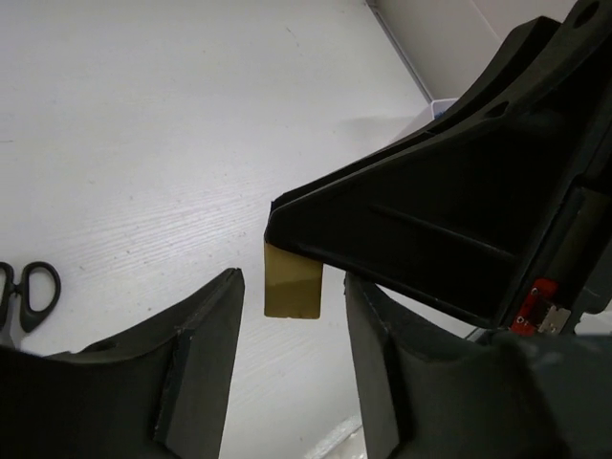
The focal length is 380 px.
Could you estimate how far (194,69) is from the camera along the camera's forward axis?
507 millimetres

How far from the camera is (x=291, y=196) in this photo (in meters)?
0.142

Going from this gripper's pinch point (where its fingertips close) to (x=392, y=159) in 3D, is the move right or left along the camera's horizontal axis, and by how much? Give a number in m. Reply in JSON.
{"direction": "right", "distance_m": 0.031}

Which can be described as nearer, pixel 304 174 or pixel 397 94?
pixel 304 174

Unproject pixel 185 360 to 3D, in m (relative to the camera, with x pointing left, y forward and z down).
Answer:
(0.027, 0.082, 0.028)

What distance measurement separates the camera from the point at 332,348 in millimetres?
445

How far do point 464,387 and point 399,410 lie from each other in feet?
0.075

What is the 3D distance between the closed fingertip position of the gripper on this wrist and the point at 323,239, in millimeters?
33

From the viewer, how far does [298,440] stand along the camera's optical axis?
0.386 metres

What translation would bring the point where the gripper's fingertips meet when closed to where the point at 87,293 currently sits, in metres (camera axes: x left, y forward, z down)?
(0.201, 0.197, 0.038)

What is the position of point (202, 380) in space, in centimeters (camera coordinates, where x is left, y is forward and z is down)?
(2.7, 9.3, 3.6)

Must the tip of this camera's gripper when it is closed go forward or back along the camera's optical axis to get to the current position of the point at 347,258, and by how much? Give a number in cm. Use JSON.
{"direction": "back", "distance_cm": 2.7}

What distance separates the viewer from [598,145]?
99 millimetres

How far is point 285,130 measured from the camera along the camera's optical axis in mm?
543

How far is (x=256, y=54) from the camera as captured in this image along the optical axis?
57.5cm

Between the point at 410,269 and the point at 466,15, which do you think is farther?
the point at 466,15

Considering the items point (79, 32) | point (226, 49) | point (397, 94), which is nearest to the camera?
point (79, 32)

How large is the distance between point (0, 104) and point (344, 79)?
491 mm

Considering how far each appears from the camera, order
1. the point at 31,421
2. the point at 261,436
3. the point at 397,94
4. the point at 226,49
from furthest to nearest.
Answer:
the point at 397,94 > the point at 226,49 > the point at 261,436 > the point at 31,421

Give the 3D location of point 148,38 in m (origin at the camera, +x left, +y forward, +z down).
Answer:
(0.212, 0.490, -0.260)

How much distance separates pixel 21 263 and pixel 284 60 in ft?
1.522

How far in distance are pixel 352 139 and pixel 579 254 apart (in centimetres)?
52.3

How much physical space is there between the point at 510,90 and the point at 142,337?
0.116 m

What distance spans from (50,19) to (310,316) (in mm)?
510

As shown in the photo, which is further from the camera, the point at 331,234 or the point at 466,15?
the point at 466,15

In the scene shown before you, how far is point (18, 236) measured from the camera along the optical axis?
0.337 m

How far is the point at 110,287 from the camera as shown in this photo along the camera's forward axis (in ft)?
1.171
